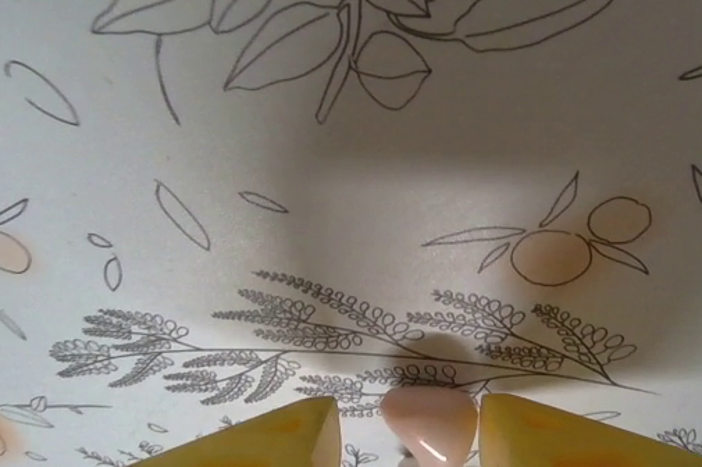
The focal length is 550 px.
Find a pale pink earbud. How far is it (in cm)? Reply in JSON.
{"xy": [427, 425], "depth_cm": 9.0}
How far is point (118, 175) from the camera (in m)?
0.080
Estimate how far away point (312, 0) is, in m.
0.063
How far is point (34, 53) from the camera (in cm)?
7.0
